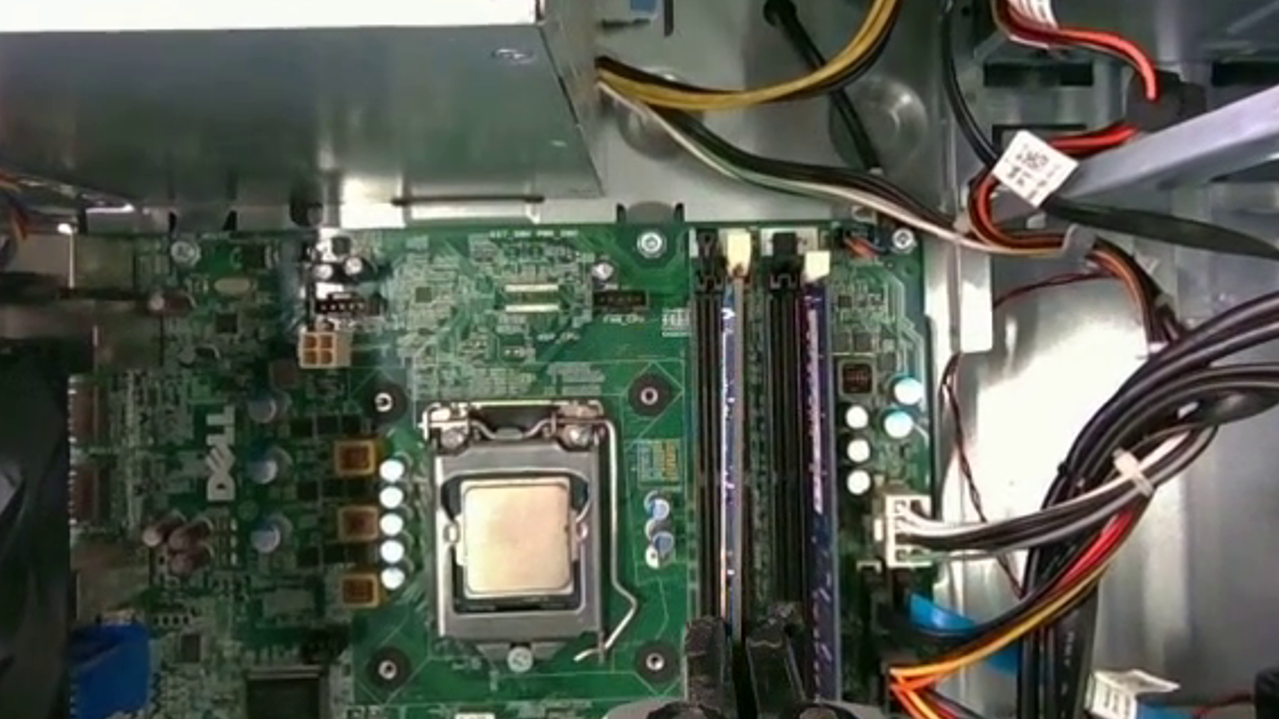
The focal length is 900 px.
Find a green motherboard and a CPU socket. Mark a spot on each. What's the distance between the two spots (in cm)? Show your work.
Green motherboard: at (260, 473), depth: about 24.4 cm
CPU socket: at (520, 469), depth: about 25.0 cm
Offset across the image: about 7.0 cm
Depth offset = 25.0 - 24.4 = 0.6 cm
Straight-line distance = sqrt(offset across the image^2 + depth offset^2) = sqrt(7.0^2 + 0.6^2) = 7.0 cm
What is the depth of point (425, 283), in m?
0.256
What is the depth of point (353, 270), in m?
0.250
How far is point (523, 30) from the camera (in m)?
0.119
